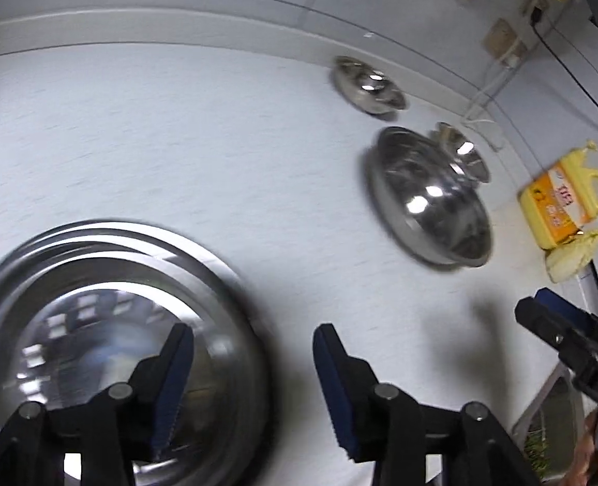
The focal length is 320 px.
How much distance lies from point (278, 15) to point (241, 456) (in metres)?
0.494

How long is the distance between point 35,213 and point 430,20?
622 mm

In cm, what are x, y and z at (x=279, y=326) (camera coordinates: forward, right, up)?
(22.0, -1.3, -5.9)

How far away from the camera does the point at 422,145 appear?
0.355 meters

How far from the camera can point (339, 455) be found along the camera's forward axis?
0.191 m

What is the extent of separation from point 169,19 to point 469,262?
44.8 cm

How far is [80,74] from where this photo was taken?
252 mm

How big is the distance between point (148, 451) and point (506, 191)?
29.19 inches

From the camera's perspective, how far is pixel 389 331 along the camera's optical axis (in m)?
0.263

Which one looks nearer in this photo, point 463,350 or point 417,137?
point 463,350

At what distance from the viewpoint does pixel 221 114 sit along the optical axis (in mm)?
302

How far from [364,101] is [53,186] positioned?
1.261 feet

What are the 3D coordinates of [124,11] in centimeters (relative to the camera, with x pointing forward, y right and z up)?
(26.7, -19.9, 28.7)

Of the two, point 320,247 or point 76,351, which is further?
point 320,247

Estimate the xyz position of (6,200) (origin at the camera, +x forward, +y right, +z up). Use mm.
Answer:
(165, -221, 35)

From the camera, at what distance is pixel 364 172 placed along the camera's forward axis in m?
0.354

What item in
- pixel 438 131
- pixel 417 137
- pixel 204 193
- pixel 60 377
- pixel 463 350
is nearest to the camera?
pixel 60 377

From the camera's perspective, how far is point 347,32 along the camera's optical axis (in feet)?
1.389

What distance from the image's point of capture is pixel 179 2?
296mm

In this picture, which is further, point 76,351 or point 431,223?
point 431,223

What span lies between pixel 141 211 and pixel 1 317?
129mm

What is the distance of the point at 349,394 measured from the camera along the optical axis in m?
0.080

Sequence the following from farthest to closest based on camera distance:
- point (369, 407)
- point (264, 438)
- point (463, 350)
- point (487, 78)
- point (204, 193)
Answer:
point (487, 78), point (463, 350), point (204, 193), point (264, 438), point (369, 407)
